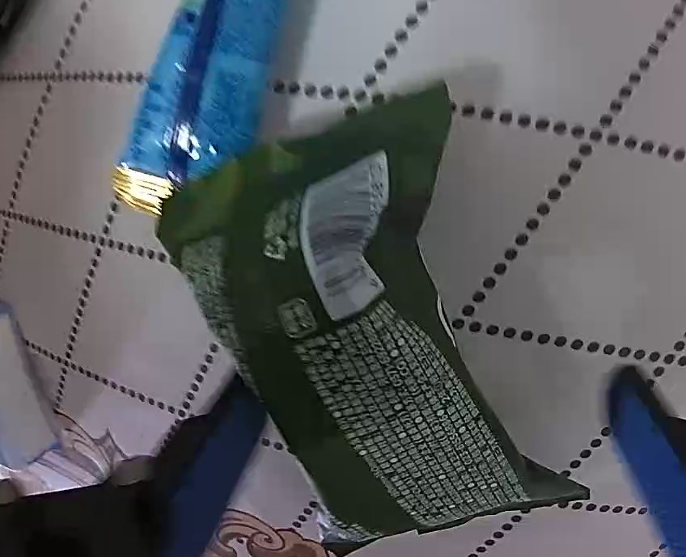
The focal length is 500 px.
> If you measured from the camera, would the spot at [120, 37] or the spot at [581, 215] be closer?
spot at [581, 215]
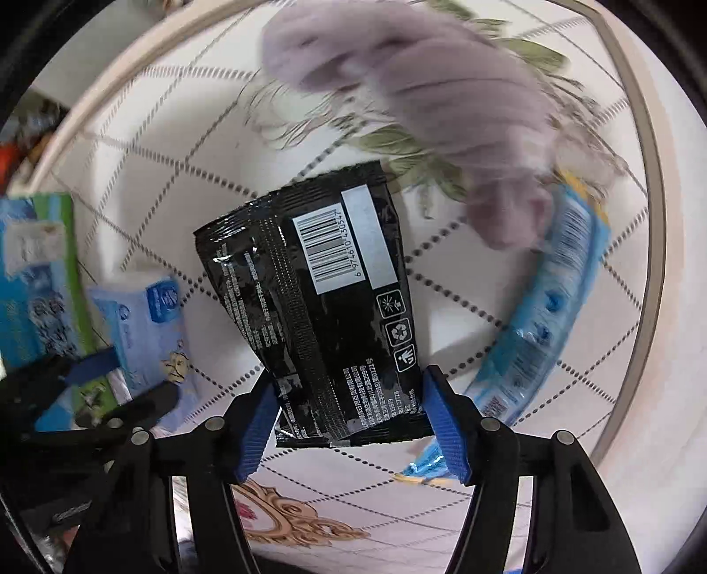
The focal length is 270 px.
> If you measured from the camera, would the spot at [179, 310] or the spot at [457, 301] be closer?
spot at [457, 301]
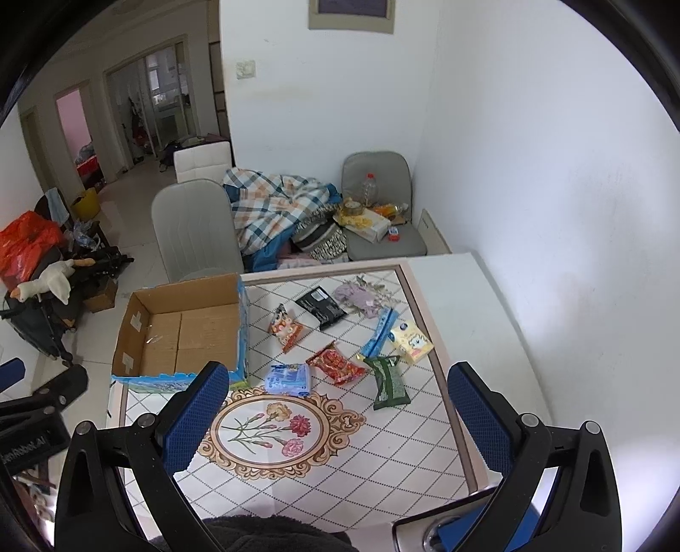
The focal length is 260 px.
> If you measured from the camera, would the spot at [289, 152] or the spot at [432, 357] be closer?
spot at [432, 357]
